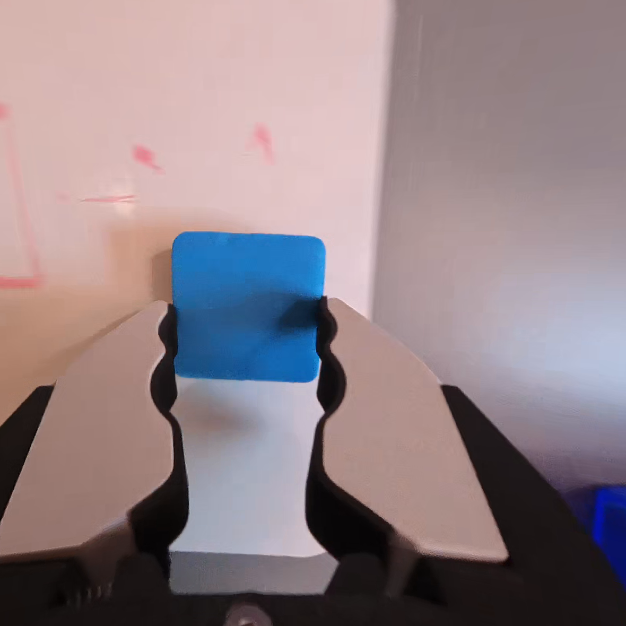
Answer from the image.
Of the spot at (576, 436) and the whiteboard located at (69, 33), which one is farther from the camera? Answer in a sentence.
As for the whiteboard located at (69, 33) and the spot at (576, 436), the farther away is the spot at (576, 436).
How far off is the blue eraser located at (246, 303) from whoever took this picture? Answer in a sentence.
The image puts the blue eraser located at (246, 303) at a depth of 139 millimetres.
What's the distance to the spot at (397, 297) from the camera position? Answer in a sentence.
Relative to the camera, the spot at (397, 297) sits at a depth of 174 millimetres.
